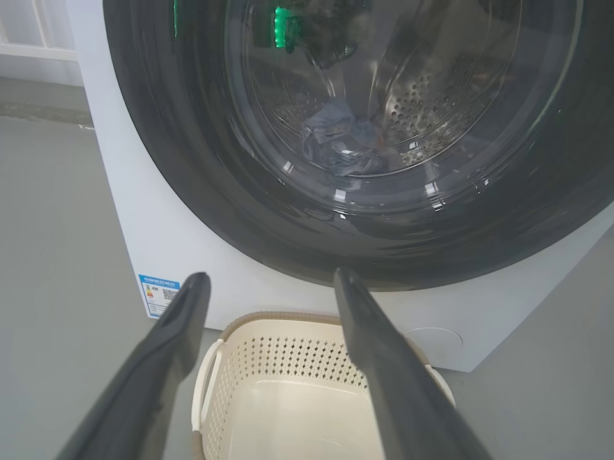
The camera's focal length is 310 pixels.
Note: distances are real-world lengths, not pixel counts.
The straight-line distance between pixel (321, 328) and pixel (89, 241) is 53.8 centimeters.
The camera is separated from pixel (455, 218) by 33.3 centimeters.
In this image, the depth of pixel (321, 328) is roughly 44.7 centimeters.
